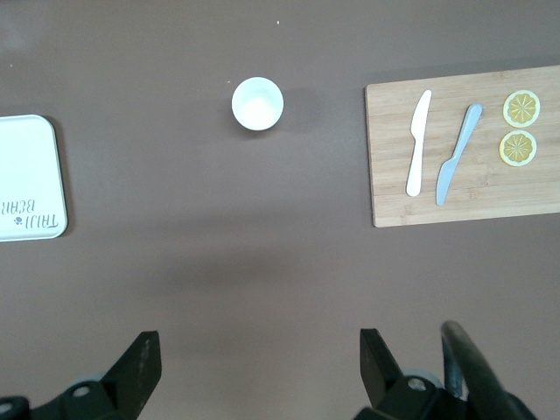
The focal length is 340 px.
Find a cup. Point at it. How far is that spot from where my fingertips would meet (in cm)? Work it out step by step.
Where the fingertips would meet: pixel (259, 334), depth: about 16.4 cm
Cup: pixel (257, 100), depth: about 53.5 cm
Ahead = object depth - fingertip depth = 53.5 - 16.4 = 37.1 cm
Right of the fingertips: about -2.8 cm
Down from the fingertips: about -23.6 cm
Distance = sqrt(ahead^2 + right^2 + down^2) = sqrt(37.1^2 + (-2.8)^2 + (-23.6)^2) = 44.1 cm
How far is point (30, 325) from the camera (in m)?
0.643
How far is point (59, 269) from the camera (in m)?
0.627
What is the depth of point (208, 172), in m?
0.595
